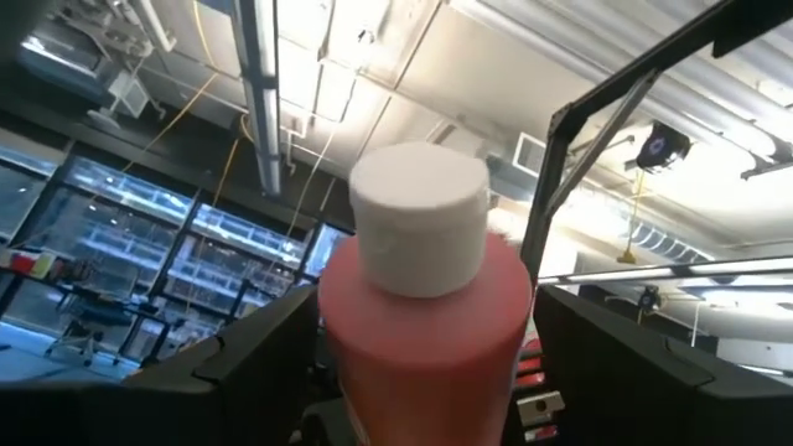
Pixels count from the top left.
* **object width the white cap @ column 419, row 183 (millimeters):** 26
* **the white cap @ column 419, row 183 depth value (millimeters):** 79
